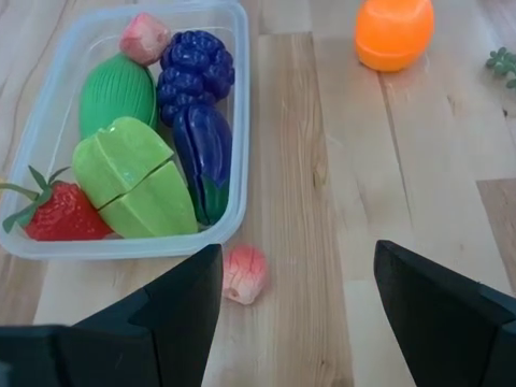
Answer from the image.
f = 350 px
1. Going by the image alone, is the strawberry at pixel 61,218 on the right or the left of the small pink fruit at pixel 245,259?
Left
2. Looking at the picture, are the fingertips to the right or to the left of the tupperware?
Right
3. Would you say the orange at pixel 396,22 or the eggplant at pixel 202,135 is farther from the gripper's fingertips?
The orange
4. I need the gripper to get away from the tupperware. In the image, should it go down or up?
Down
